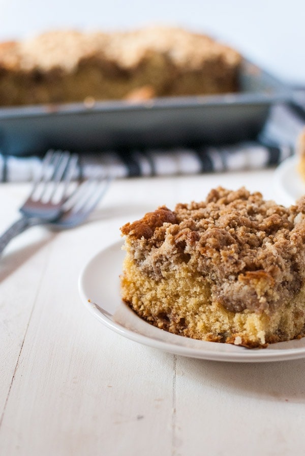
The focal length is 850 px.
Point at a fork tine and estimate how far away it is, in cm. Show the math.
Location: (64, 173)
Endpoints: (51, 198), (73, 153)
Size in pixels = sqrt((73 - 51)**2 + (198 - 153)**2) = 50 px
True size ~ 3.7 cm
Distance = focal length * true size / size in pixels = 850 * 3.7 / 50 = 62.9 cm
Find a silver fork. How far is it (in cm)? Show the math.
Location: (82, 202)
Endpoints: (57, 228), (107, 176)
Size in pixels = sqrt((107 - 57)**2 + (228 - 176)**2) = 72 px
True size ~ 5.3 cm
Distance = focal length * true size / size in pixels = 850 * 5.3 / 72 = 62.6 cm
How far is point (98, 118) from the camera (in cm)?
69.3
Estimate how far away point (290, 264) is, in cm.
43.8
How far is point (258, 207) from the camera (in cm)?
47.5
